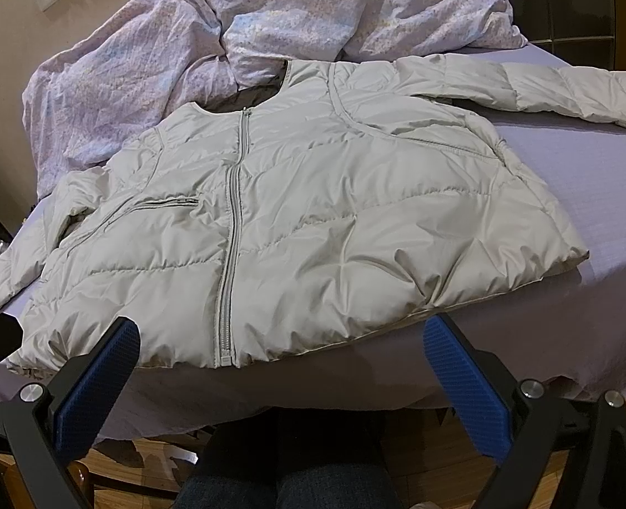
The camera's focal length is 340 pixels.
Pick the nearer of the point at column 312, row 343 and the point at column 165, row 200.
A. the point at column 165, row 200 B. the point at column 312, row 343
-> B. the point at column 312, row 343
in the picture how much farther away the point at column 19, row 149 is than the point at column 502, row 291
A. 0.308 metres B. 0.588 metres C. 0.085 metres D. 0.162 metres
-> B. 0.588 metres
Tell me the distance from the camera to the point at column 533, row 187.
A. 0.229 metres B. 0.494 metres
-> A. 0.229 metres
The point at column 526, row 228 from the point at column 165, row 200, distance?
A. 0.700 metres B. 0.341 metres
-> B. 0.341 metres
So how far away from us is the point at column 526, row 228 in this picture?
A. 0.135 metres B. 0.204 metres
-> B. 0.204 metres
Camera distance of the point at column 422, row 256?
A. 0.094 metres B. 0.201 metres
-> B. 0.201 metres
